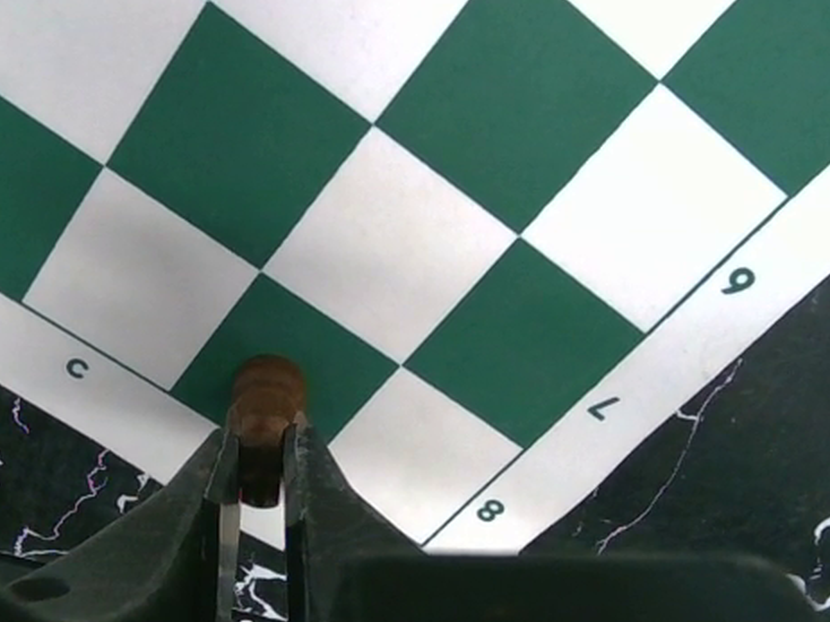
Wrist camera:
* **the board at (x=465, y=158) forward offset from the jaw tips along the tool axis (m):** 0.041
* **left or right from the gripper to the board at (x=465, y=158):** right
